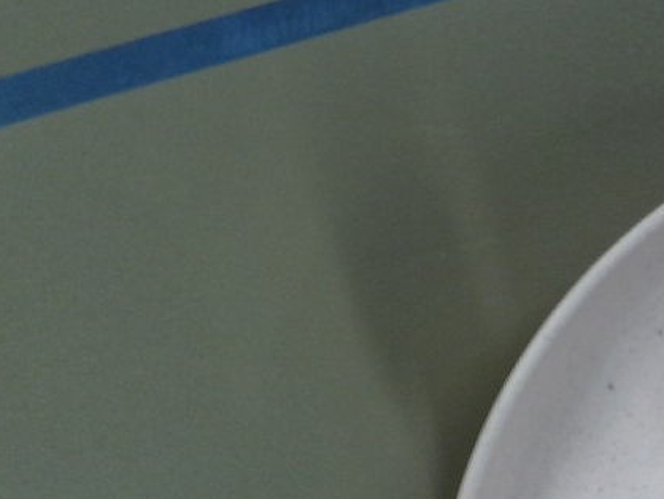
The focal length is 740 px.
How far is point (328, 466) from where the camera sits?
17.3 cm

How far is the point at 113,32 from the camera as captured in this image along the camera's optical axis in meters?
0.17

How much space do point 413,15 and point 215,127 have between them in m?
0.05

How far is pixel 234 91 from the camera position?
0.17 m

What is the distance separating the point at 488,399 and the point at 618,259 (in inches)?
1.83

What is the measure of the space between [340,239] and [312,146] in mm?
22

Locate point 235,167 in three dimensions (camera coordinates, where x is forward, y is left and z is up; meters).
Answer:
(0.170, 0.022, 0.019)

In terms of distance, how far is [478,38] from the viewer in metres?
0.17

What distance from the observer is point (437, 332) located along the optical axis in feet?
0.57

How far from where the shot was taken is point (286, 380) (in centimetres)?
17.2

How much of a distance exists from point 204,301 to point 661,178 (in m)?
0.11

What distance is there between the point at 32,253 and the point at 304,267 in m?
0.06

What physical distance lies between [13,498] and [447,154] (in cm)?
12.6

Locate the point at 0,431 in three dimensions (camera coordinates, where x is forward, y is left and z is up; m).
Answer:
(0.171, 0.074, -0.041)

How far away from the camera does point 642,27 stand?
17.0cm

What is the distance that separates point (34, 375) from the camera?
0.17 m

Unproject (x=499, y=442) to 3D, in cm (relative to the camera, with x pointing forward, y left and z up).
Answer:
(15.5, -3.6, -4.1)

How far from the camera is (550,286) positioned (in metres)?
0.17
